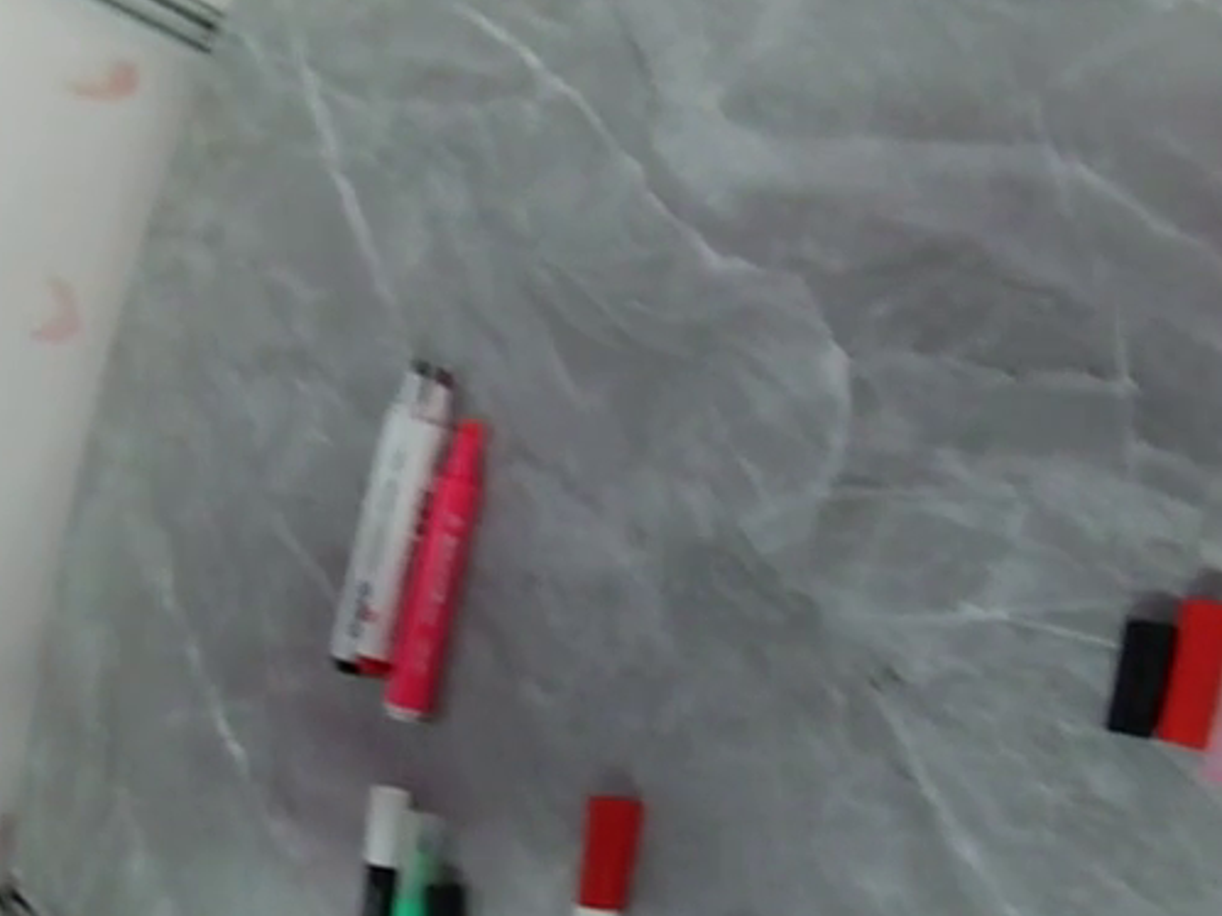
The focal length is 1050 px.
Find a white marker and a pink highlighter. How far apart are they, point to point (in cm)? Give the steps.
White marker: pixel (419, 417), depth ≈ 43.4 cm
Pink highlighter: pixel (461, 486), depth ≈ 41.4 cm
Offset across the image ≈ 3.6 cm
Depth offset = 43.4 - 41.4 = 2.0 cm
Distance = sqrt(offset across the image^2 + depth offset^2) = sqrt(3.6^2 + 2.0^2) = 4.1 cm
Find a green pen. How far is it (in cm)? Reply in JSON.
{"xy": [412, 914], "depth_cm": 38.8}
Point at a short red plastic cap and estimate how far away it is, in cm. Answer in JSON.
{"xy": [611, 816], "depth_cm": 33.9}
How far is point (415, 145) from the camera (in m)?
0.498
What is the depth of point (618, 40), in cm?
41.8
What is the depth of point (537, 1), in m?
0.459
